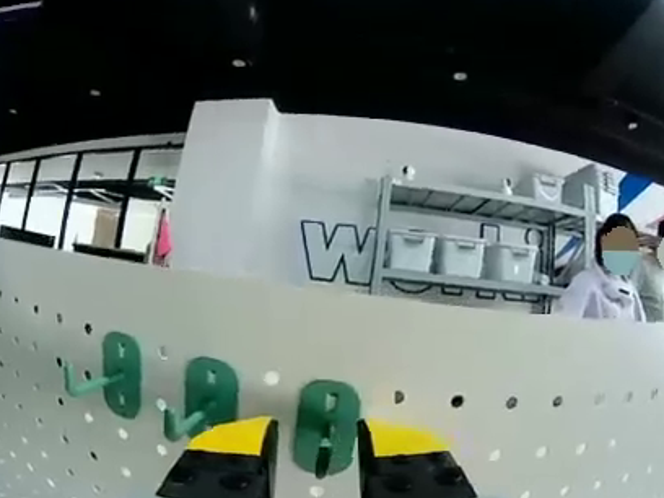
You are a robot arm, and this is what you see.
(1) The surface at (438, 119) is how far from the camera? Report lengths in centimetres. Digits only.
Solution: 272.8
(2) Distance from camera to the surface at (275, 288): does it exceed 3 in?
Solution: yes
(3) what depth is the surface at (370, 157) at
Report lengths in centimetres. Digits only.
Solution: 272.4
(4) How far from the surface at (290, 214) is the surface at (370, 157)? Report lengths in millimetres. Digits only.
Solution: 795
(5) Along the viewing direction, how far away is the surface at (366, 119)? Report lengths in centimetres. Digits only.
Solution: 277.8
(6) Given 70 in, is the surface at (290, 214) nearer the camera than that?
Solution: no
